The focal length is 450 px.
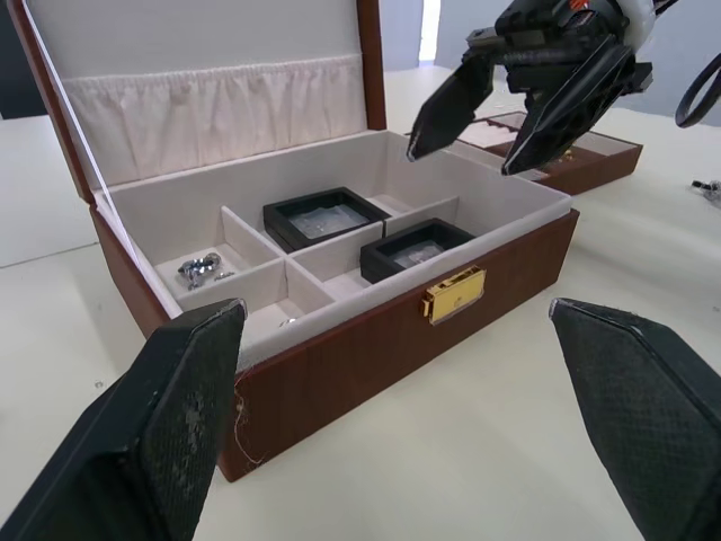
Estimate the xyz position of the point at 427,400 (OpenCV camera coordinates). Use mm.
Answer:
(30, 61, 204)

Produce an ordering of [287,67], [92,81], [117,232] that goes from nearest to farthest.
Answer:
[117,232], [92,81], [287,67]

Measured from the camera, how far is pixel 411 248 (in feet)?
0.954

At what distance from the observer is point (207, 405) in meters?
0.078

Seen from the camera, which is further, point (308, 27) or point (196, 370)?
point (308, 27)

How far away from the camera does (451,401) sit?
0.669 ft

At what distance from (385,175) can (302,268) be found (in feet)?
0.531

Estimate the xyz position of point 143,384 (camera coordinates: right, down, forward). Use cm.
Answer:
(-3.1, 1.7, 6.3)

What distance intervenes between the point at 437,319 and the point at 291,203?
0.162 m

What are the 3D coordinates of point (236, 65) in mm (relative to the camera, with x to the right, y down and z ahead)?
(-86, -136, 302)

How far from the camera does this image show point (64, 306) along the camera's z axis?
0.255 meters

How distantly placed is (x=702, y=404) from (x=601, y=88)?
174mm

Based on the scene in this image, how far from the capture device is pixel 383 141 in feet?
1.173

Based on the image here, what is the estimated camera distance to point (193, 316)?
3.27 inches

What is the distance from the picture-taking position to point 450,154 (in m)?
0.312

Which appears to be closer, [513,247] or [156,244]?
[513,247]

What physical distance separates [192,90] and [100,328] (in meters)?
0.157

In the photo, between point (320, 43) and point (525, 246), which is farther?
point (320, 43)

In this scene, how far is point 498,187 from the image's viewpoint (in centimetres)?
28.6

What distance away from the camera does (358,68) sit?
1.168 feet

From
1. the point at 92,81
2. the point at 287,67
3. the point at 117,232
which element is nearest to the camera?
the point at 117,232

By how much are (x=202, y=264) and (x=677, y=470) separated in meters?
0.256

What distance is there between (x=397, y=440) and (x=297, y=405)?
4.7cm
